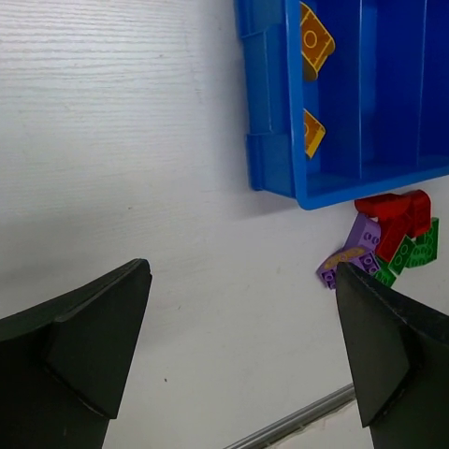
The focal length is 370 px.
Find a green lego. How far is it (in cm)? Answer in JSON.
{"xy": [397, 266], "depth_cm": 47.5}
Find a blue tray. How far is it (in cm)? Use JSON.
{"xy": [395, 88], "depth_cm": 38.6}
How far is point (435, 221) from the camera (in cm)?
51.2
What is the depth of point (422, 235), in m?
0.51
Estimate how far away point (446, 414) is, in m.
0.07
